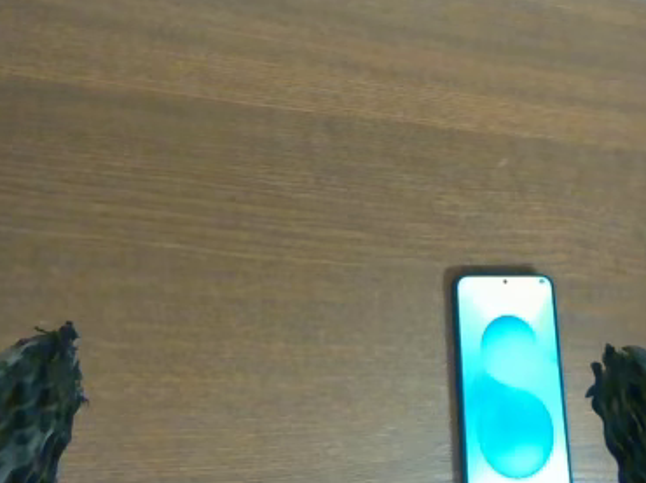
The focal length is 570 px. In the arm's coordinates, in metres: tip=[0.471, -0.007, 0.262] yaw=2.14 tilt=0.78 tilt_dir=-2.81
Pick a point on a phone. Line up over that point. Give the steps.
Phone: at (512, 424)
Going straight down, the gripper lands at: (240, 351)
Error right in the picture ≈ 0.178 m
Error up in the picture ≈ -0.044 m
Picture right, in the arm's axes = (cos(yaw), sin(yaw)) = (cos(2.14), sin(2.14)) = (-0.539, 0.842)
Picture up, in the arm's axes = (-sin(yaw), cos(yaw)) = (-0.842, -0.539)
Move = error right × picture right + error up × picture up = 0.178 × (-0.539, 0.842) + (-0.044) × (-0.842, -0.539) = (-0.059, 0.174) m
Goal = tip + move = (0.471, -0.007) + (-0.059, 0.174) = (0.412, 0.167) m
Length of the move = √((-0.059)² + 0.174²) = 0.184 m
Lined up to begin with (within 0.02 m)? 0.184 ≥ 0.02, so no
